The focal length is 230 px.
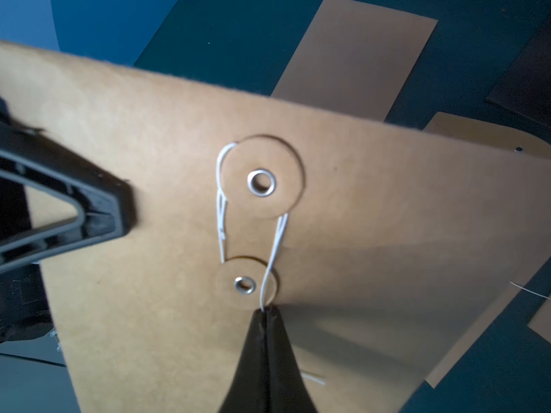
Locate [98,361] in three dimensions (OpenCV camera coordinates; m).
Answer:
(-0.088, 0.071, 0.114)

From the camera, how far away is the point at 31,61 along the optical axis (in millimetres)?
59

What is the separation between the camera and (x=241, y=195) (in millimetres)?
70

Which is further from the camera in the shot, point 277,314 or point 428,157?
point 277,314

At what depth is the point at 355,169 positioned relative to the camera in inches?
2.79

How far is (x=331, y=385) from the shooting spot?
10.7cm

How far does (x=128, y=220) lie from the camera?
7.7 centimetres

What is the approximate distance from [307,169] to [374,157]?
0.77 inches

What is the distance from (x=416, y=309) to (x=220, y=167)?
0.278 ft

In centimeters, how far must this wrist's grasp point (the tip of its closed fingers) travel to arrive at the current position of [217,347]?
2.3

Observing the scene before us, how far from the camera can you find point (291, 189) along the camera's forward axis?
7.0 centimetres

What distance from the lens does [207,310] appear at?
9.3cm

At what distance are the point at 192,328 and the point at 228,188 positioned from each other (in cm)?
6.4

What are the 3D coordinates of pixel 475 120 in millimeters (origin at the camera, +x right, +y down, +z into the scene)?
(240, -98, 291)

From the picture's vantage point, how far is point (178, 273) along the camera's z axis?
8.7 centimetres

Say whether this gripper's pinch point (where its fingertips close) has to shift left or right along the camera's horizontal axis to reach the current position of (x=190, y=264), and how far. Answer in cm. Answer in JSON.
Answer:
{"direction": "left", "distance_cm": 2.6}

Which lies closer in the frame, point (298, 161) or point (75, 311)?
point (298, 161)

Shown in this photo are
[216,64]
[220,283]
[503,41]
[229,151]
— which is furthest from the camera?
[216,64]

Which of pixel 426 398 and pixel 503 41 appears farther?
pixel 503 41

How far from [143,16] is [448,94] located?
575 mm

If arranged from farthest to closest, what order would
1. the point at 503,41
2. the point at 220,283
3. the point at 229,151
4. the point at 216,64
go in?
the point at 216,64 > the point at 503,41 > the point at 220,283 > the point at 229,151

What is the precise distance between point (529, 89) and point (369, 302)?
0.370 m

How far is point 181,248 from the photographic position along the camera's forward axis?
0.082m

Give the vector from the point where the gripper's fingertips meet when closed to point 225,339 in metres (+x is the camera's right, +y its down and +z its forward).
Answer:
(-0.016, 0.006, 0.001)

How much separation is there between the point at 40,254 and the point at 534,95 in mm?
462

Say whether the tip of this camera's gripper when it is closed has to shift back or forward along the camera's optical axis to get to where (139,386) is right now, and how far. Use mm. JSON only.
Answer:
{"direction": "forward", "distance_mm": 22}

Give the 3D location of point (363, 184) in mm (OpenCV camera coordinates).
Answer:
(27, -7, 72)
